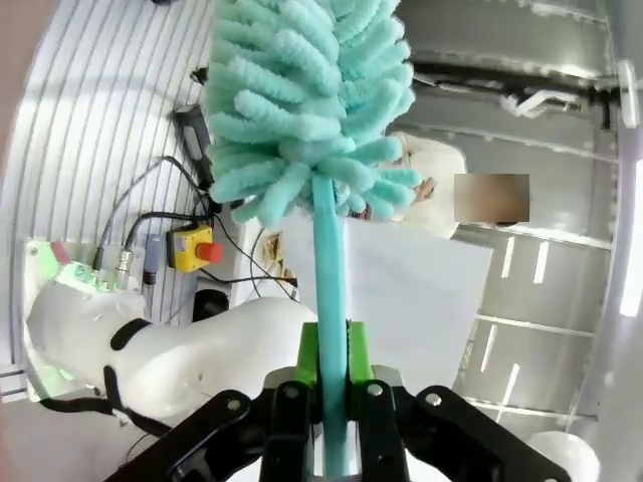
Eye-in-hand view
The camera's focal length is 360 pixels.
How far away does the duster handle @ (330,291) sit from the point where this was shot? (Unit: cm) approximately 12.0 cm
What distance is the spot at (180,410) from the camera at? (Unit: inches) approximately 10.7 in
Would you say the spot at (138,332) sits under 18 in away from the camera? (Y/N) Y
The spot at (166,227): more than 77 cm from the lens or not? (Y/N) N
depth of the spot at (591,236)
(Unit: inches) approximately 74.1 in
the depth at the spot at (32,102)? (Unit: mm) approximately 244 mm
